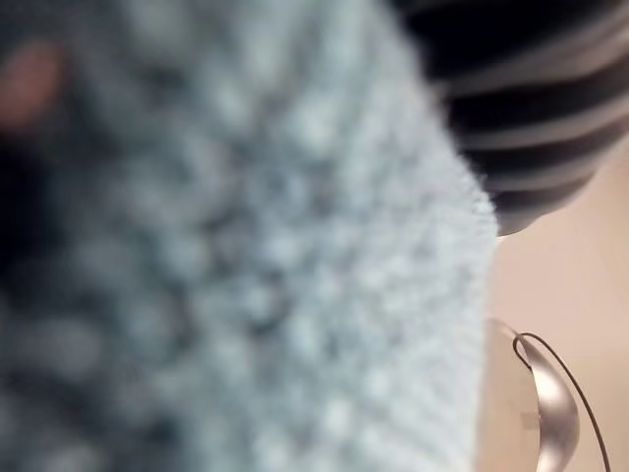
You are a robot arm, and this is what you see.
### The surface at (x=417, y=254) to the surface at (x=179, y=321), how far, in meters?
0.078 m

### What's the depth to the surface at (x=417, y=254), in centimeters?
10.7 cm

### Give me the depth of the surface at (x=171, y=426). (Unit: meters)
0.060 m

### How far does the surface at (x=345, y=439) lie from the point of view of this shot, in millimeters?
83 mm

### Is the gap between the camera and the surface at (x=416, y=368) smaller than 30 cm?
Yes

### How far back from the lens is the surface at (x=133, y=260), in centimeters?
6.6 cm

